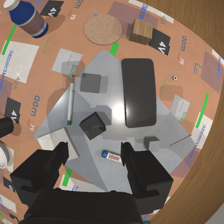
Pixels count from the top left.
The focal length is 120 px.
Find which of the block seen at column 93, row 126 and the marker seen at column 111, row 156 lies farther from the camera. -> The marker.
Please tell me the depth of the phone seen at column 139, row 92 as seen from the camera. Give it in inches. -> 10.6 inches.
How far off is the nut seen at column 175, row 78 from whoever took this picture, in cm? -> 28.0 centimeters.
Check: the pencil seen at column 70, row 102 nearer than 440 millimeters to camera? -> Yep.
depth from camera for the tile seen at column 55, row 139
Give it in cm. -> 26.8 centimeters.
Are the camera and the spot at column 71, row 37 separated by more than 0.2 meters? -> Yep.
